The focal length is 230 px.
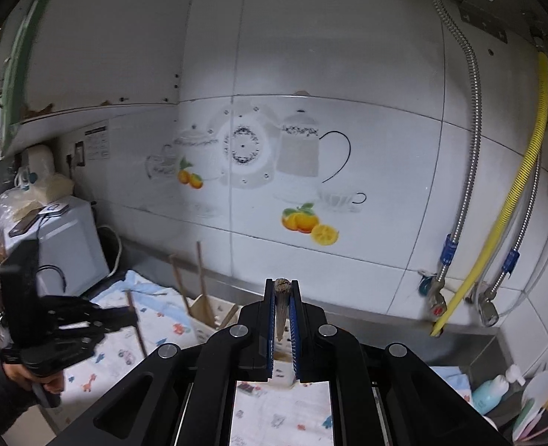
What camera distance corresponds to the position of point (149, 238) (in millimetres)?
543

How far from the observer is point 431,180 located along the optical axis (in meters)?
0.279

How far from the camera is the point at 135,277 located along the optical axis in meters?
0.560

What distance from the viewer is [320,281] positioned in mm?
410

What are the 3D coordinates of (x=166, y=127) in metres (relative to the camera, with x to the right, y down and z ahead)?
(-0.219, -0.194, 0.400)

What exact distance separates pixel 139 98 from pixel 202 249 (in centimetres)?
33.2

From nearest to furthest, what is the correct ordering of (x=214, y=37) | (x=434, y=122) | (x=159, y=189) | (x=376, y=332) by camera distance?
(x=434, y=122) → (x=214, y=37) → (x=376, y=332) → (x=159, y=189)

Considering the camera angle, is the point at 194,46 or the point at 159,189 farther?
the point at 159,189

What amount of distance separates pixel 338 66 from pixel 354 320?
43.5cm

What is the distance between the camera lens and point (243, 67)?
0.310 metres

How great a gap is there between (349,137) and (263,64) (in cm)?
18.0

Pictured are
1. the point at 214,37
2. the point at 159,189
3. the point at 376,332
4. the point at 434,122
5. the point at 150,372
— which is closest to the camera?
the point at 150,372

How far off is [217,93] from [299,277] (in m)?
0.368

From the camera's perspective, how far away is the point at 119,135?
45.4cm

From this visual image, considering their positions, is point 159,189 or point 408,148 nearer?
point 408,148

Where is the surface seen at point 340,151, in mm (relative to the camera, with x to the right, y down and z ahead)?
(97, -105, 316)

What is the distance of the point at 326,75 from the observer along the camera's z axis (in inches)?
10.93

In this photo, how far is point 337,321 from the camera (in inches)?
15.74

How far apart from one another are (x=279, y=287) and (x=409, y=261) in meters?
0.314

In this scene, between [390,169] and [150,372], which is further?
[390,169]

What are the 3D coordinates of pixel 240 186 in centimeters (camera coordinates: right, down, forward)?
(-5.8, -6.3, 39.4)

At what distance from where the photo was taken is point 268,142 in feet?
1.141

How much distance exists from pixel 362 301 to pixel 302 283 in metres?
0.122
